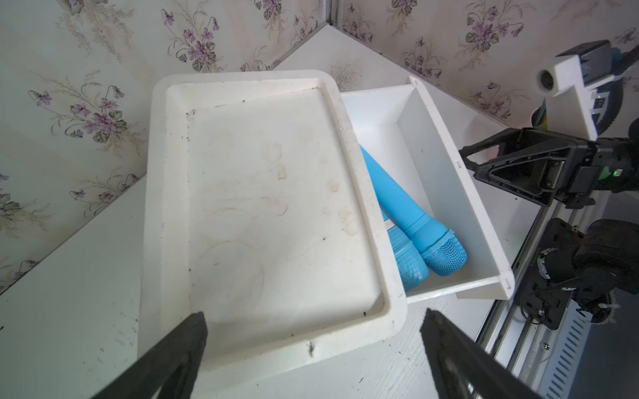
(1) Should you shift left or right to be lined up with the microphone near x=440, y=248?
Solution: Right
(2) Compute the distance along the gripper's forward axis from the finger tips to the microphone near x=440, y=248. (Unit: centimeters)
Solution: Approx. 13.3 centimeters
